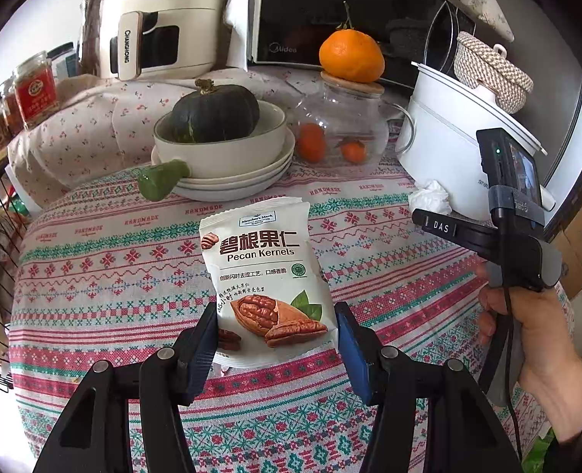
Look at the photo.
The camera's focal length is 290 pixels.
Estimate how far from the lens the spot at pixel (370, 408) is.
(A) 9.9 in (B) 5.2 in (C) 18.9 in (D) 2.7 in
(B) 5.2 in
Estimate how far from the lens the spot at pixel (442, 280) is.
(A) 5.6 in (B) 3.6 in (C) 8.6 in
(C) 8.6 in
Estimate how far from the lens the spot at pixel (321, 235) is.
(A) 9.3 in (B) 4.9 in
(A) 9.3 in
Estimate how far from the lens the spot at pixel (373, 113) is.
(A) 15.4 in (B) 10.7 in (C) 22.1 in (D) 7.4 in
(B) 10.7 in
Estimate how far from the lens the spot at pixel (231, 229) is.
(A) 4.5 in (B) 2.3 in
(A) 4.5 in
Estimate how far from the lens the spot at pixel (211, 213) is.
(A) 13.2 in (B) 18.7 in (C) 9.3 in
(C) 9.3 in
